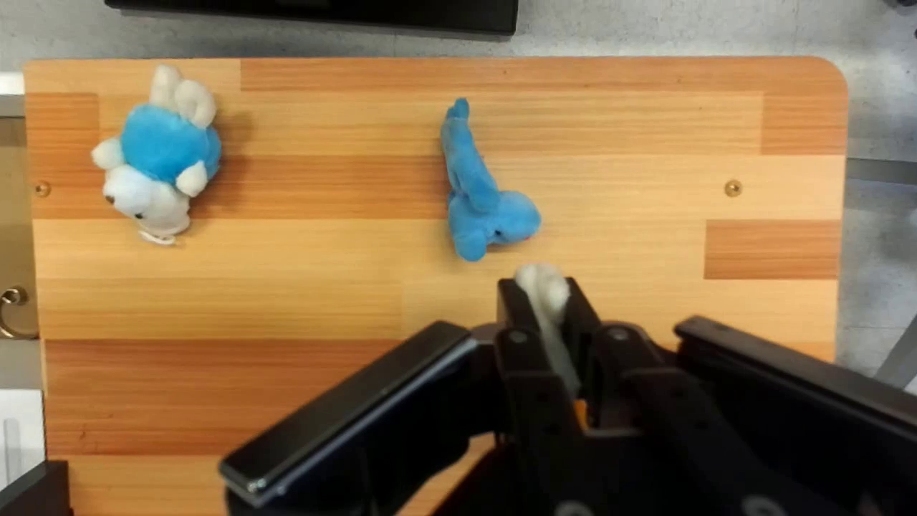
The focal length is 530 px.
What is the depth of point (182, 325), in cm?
28.0
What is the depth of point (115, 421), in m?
0.285
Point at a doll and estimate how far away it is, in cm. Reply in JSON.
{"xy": [548, 292], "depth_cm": 15.6}
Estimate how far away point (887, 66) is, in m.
0.801
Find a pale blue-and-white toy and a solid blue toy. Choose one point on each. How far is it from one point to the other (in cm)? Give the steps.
Pale blue-and-white toy: pixel (162, 151), depth ≈ 23.5 cm
Solid blue toy: pixel (477, 190), depth ≈ 22.0 cm
Offset across the image ≈ 14.1 cm
Depth offset = 23.5 - 22.0 = 1.5 cm
Total distance = √(offset across the image² + depth offset²) = √(14.1² + 1.5²) = 14.2 cm
